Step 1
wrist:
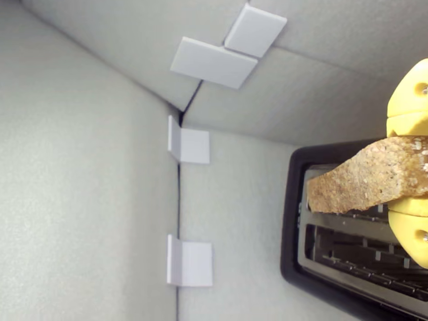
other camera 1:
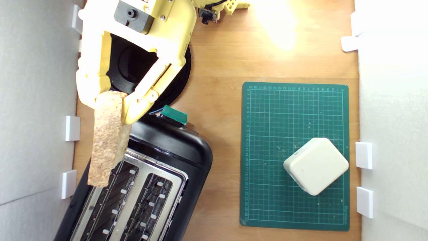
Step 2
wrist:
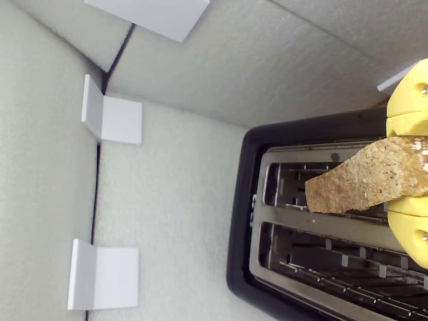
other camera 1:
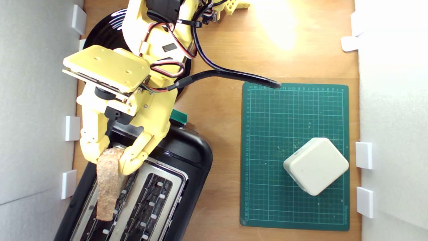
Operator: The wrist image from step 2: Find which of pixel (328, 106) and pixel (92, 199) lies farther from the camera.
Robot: pixel (328, 106)
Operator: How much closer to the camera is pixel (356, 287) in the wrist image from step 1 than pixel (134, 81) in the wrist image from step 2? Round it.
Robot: 10 centimeters
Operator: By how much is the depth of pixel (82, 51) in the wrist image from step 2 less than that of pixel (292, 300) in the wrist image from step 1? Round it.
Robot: 12 centimeters
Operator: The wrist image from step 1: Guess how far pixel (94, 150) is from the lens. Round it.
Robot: 45 centimeters
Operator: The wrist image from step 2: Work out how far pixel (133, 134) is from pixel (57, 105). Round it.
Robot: 14 centimeters
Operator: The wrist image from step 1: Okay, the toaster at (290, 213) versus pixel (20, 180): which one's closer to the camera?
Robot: pixel (20, 180)
